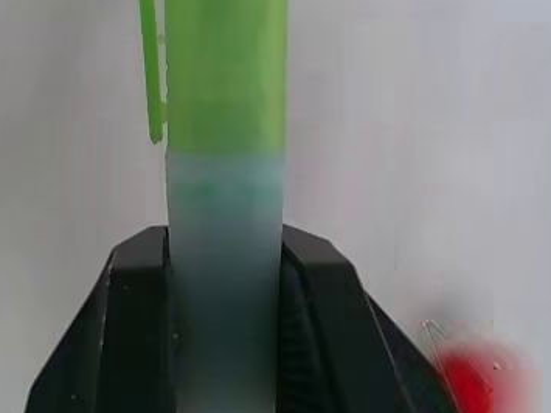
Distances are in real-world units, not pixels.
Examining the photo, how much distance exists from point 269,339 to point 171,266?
0.016 meters

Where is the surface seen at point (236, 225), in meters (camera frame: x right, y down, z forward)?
(-0.005, 0.002, 0.078)

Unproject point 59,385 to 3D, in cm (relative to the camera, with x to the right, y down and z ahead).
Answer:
(-2.2, 1.9, 6.2)

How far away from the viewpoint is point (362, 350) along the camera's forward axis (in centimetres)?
6.6

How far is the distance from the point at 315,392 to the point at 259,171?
27mm

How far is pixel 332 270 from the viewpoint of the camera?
77 millimetres

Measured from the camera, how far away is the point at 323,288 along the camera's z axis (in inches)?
2.91

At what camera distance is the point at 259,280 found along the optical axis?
0.081m

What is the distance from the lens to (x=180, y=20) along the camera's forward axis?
0.244 feet

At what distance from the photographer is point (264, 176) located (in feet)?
0.255

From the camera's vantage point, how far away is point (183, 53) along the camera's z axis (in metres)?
0.075

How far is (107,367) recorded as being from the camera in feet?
0.205

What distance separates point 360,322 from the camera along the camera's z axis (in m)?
0.070

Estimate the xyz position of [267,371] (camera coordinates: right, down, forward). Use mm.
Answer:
(-1, 22, 84)
